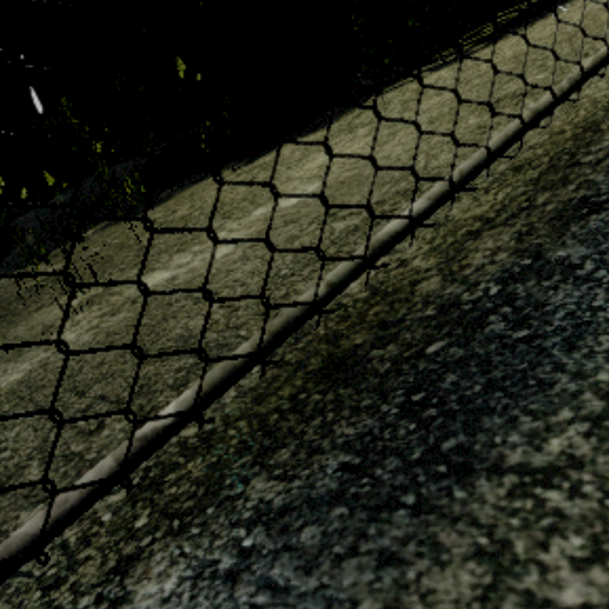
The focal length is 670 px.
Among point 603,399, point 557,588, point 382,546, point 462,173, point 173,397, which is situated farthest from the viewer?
point 462,173

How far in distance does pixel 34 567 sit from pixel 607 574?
0.77m

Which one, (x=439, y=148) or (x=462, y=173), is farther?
(x=439, y=148)

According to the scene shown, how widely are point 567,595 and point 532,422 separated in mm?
239

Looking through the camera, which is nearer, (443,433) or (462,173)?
(443,433)

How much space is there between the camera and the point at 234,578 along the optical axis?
0.77 m

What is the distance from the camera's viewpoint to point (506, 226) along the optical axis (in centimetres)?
138

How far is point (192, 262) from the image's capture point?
2329 millimetres

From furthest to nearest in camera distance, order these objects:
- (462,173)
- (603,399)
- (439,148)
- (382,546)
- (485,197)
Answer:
(439,148) → (485,197) → (462,173) → (603,399) → (382,546)

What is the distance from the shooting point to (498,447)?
81cm

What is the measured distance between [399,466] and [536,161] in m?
1.05

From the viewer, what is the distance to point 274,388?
46.1 inches

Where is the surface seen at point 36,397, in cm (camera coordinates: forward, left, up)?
(173, 73, -25)

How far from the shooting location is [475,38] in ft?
13.9

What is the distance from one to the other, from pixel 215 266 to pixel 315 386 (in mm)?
1086

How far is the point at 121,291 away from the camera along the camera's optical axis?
2433 mm

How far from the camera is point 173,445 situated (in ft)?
3.73

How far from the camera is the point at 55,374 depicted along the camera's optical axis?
1849mm

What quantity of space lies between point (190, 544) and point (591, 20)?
2.89 meters

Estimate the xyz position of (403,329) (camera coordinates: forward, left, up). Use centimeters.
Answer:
(117, -16, -4)

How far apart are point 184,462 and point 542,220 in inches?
31.2

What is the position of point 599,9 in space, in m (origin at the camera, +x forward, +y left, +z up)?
(3.12, -1.23, 1.27)

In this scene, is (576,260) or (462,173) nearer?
(576,260)
